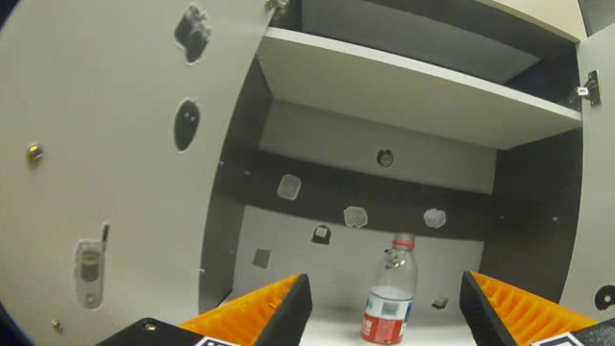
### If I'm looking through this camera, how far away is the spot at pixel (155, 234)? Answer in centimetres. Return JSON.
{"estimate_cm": 21}

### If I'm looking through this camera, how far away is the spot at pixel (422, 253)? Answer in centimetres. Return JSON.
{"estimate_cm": 56}

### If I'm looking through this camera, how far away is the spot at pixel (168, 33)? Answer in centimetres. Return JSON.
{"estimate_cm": 16}

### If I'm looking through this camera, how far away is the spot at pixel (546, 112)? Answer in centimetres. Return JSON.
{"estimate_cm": 32}

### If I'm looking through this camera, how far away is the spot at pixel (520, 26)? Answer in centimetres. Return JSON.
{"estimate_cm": 34}

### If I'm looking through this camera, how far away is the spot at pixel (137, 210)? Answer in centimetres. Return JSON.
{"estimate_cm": 18}

